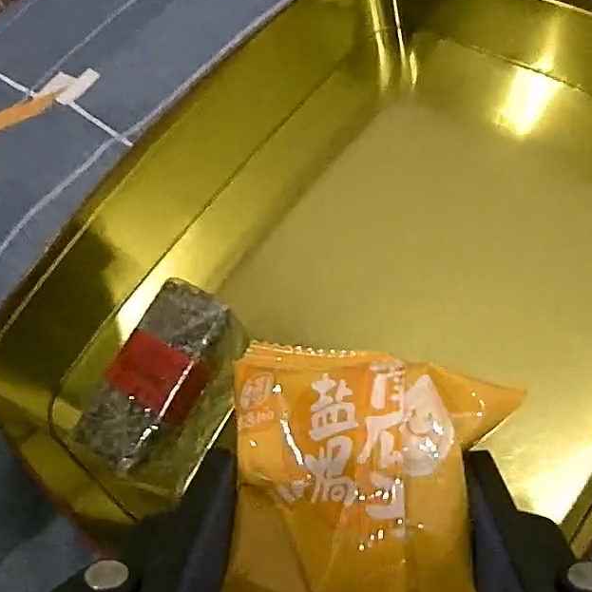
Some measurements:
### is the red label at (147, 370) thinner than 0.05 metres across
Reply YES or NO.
YES

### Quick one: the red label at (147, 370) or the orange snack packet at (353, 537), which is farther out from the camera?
the red label

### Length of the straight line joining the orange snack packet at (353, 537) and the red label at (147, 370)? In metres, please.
0.085 metres

